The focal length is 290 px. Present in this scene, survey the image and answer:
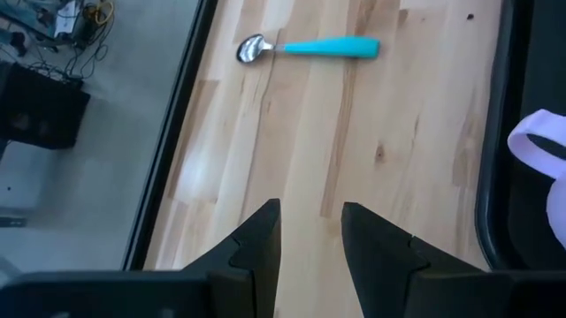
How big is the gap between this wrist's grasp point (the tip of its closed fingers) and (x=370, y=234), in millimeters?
35

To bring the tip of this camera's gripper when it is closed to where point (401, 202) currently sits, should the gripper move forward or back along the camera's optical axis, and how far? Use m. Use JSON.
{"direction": "forward", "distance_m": 0.140}

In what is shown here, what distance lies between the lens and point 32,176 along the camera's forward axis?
254.3 cm

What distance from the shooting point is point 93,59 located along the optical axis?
2.519m

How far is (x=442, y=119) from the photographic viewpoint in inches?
9.82

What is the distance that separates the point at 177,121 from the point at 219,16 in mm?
172

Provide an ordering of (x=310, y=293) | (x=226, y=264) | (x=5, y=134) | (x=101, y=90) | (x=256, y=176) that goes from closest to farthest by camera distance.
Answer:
(x=226, y=264) → (x=310, y=293) → (x=256, y=176) → (x=5, y=134) → (x=101, y=90)

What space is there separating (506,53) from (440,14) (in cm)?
7.7

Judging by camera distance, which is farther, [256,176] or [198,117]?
[198,117]

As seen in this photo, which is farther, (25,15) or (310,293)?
(25,15)

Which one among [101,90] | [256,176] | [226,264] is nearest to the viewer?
[226,264]

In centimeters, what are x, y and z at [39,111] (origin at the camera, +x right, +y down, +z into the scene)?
(-182.2, -37.2, 209.6)

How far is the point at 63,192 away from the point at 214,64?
250.5cm

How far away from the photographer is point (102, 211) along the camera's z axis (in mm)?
1954

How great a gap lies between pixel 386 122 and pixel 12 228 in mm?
3382

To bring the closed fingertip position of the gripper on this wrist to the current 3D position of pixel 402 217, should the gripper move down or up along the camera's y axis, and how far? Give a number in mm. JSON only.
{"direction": "down", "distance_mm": 29}

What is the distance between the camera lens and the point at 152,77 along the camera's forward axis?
2061mm

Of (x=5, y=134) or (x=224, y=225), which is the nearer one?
(x=224, y=225)

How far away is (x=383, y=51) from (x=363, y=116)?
0.071 m

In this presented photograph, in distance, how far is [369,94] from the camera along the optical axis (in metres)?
0.287

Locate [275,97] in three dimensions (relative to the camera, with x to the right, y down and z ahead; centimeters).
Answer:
(-1.2, -7.7, 34.1)

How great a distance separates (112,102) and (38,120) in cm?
51.8

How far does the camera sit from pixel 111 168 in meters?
2.022

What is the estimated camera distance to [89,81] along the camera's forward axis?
8.071 feet

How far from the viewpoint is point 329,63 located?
31.8 centimetres

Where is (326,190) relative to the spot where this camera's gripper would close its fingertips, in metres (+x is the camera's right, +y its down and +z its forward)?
(0.031, 0.009, 0.174)

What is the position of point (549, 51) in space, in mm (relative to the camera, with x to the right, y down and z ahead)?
(207, -87, 222)
